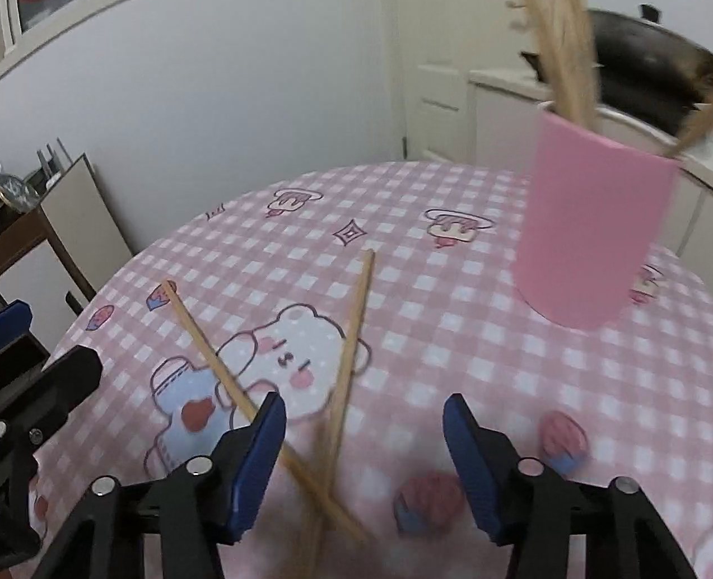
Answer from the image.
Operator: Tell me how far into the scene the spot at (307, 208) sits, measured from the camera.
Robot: Somewhere near 29.4 centimetres.
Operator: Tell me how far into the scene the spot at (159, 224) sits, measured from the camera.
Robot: Somewhere near 137.1 centimetres.
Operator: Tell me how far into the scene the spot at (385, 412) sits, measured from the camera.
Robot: Somewhere near 15.1 centimetres.
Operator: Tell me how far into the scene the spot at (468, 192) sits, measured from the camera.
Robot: Somewhere near 28.5 centimetres.
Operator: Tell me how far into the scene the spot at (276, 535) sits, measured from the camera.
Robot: Somewhere near 11.2 centimetres.
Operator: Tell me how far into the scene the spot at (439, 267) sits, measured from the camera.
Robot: Somewhere near 21.7 centimetres.
